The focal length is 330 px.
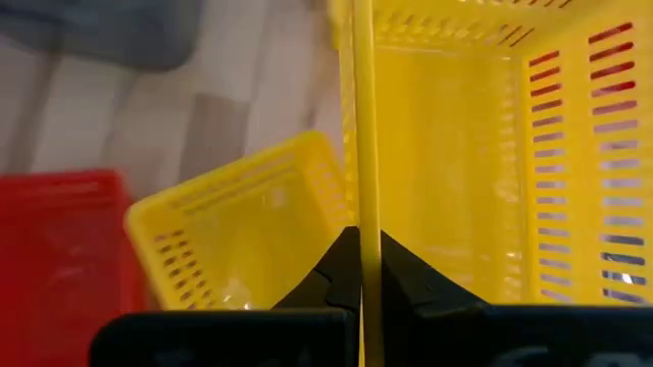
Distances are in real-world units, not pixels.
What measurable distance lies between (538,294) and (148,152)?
26.6 centimetres

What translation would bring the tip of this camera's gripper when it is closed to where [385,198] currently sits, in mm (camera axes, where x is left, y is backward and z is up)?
(-19, -76, 11)

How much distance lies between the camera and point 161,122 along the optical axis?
228 millimetres

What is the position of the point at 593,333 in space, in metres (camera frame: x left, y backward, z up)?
(-0.028, -0.035, -0.016)

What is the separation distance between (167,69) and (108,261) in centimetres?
13.6

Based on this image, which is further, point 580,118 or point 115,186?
point 115,186

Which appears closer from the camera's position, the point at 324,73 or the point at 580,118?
the point at 580,118

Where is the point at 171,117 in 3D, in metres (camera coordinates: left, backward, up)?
(0.112, -0.229, 0.047)

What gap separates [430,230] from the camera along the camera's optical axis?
7.45 inches

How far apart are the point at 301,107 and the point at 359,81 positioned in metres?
0.165

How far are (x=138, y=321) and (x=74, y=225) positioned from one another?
0.753 feet

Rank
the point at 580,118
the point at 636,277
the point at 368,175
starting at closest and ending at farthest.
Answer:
the point at 368,175, the point at 636,277, the point at 580,118

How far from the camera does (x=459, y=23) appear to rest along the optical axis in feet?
0.583

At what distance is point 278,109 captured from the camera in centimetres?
24.4

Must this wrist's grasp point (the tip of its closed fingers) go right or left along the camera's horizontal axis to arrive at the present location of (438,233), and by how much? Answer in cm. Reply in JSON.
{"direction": "right", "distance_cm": 5.0}

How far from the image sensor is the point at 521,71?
0.201 meters

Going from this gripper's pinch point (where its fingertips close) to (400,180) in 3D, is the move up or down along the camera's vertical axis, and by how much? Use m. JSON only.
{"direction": "up", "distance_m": 0.021}

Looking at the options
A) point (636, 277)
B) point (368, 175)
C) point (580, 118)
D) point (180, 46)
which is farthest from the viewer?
point (180, 46)

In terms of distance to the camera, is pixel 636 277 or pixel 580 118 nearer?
pixel 636 277

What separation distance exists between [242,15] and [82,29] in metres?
0.108

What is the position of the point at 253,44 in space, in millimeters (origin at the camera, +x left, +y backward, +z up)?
(59, -245, 105)

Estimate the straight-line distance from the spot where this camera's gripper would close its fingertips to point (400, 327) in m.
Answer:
0.043

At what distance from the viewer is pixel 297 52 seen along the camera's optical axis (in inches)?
9.89

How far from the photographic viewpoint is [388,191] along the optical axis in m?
0.185

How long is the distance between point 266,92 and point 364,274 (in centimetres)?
19.3

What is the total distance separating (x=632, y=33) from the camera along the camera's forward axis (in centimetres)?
15.2

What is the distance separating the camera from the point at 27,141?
211 mm
